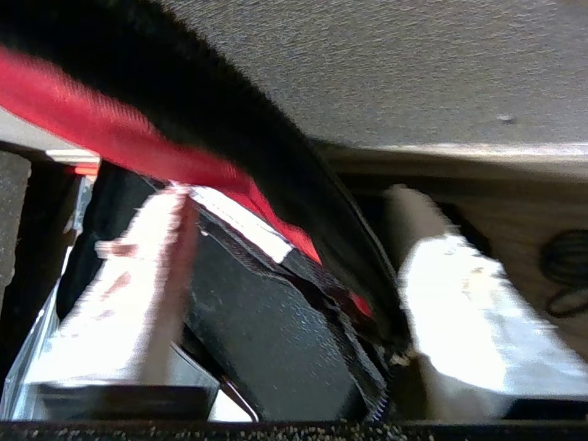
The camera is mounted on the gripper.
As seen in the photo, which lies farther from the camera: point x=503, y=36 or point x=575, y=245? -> Point x=575, y=245.
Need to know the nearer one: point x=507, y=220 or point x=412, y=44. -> Point x=412, y=44.
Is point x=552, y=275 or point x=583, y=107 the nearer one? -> Point x=583, y=107.
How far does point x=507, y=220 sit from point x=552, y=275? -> 1.6in.
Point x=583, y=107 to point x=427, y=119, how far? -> 2.4in.
